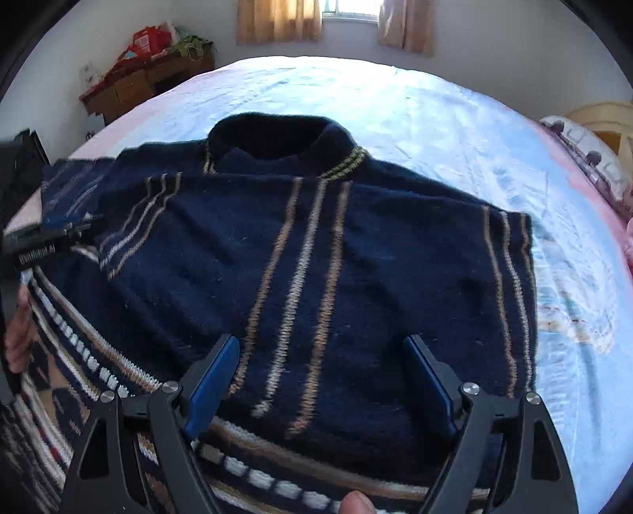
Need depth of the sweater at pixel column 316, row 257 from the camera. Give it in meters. 0.141m
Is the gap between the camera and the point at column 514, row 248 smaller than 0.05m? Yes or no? No
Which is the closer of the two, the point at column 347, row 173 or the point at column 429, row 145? The point at column 347, row 173
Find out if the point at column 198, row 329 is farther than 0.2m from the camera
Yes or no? No
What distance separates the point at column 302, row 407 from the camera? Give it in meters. 0.088m
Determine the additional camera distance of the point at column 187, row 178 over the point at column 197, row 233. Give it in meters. 0.028m
